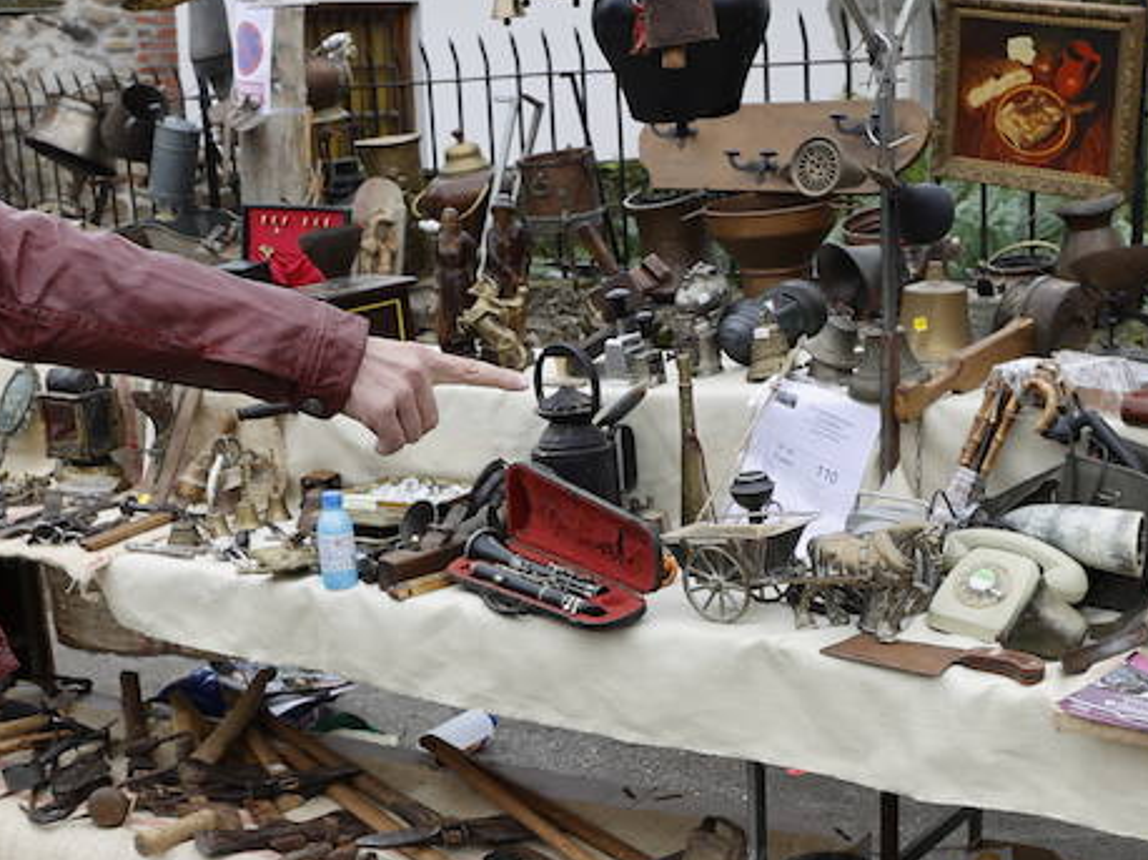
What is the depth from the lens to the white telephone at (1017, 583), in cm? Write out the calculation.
Edges: (931, 595), (1088, 627)
Actual size parallel to the image plane ≈ 26.7 cm
Apparent size = √((1088 - 931)² + (627 - 595)²) = 160 px
Focal length ≈ 1860 px
Depth = focal length · actual size / apparent size = 1860 · 26.7 / 160 = 310.4 cm
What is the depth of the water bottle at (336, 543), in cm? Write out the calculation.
Edges: (329, 484), (340, 590)
Actual size parallel to the image plane ≈ 20.8 cm
Apparent size = √((340 - 329)² + (590 - 484)²) = 107 px
Depth = focal length · actual size / apparent size = 1860 · 20.8 / 107 = 361.6 cm
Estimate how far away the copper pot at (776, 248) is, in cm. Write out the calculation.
Edges: (702, 219), (833, 219)
Actual size parallel to the image plane ≈ 29.3 cm
Apparent size = 833 - 702 = 131 px
Depth = focal length · actual size / apparent size = 1860 · 29.3 / 131 = 416.0 cm
